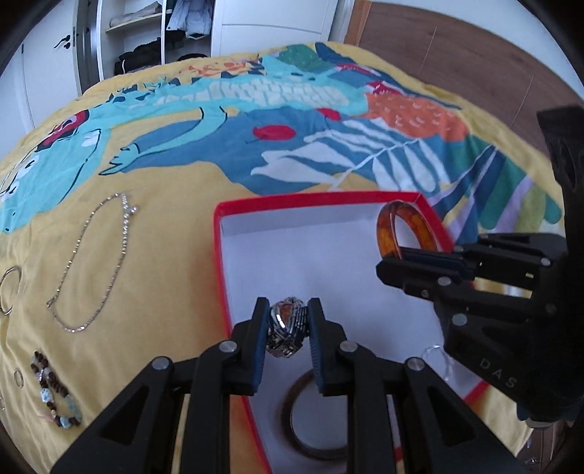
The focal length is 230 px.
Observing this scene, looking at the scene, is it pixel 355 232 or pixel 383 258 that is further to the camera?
pixel 355 232

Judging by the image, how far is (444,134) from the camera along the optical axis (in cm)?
32.5

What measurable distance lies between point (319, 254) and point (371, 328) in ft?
0.25

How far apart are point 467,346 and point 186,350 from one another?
0.525 ft

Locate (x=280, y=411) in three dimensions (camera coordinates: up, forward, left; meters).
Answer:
(-0.109, 0.118, 0.006)

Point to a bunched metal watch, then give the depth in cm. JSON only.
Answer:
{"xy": [287, 326], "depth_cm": 10.2}

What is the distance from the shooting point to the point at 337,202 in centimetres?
19.0

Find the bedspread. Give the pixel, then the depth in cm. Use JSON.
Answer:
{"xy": [164, 189], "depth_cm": 20.2}

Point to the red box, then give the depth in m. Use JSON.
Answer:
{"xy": [219, 251], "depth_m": 0.146}

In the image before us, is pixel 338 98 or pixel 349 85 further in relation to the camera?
pixel 349 85

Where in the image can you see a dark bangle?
(318, 416)

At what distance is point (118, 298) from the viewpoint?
13.9cm

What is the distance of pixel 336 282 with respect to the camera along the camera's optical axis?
179mm

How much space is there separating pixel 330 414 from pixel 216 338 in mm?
96

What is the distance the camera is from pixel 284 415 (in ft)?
0.38

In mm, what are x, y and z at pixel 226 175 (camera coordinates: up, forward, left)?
(75, 222, 66)

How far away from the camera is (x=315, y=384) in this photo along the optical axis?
5.17 inches

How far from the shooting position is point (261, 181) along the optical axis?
0.734ft

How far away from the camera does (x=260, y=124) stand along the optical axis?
0.31m

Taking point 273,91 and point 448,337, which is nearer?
point 448,337

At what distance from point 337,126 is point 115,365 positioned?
0.42 meters

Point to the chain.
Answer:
(95, 262)
